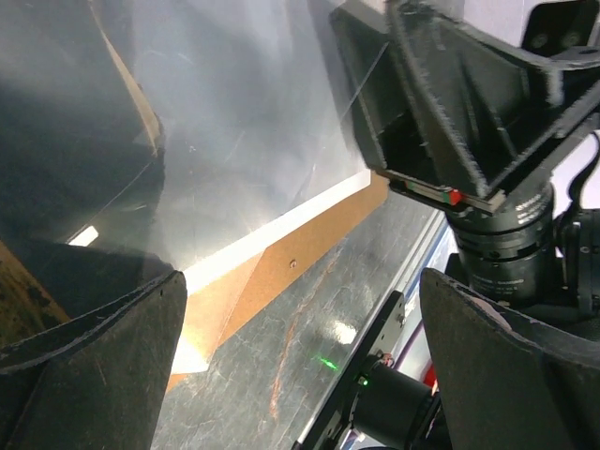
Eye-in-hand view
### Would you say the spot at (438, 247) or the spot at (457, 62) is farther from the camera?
the spot at (438, 247)

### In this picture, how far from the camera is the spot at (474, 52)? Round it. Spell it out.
sixteen centimetres

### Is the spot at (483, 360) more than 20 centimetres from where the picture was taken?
no

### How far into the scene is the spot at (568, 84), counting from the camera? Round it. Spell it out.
eighteen centimetres

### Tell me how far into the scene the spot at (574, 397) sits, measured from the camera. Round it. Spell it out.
six centimetres

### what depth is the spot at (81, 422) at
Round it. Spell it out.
eight centimetres

